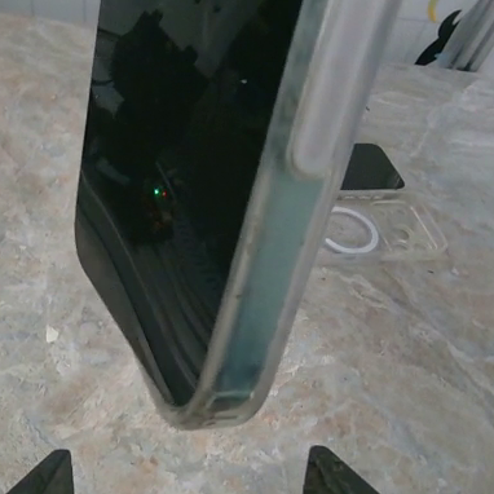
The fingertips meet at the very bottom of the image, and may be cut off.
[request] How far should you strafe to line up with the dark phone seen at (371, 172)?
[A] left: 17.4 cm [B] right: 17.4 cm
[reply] [B] right: 17.4 cm
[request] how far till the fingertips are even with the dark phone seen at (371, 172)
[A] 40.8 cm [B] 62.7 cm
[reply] [A] 40.8 cm
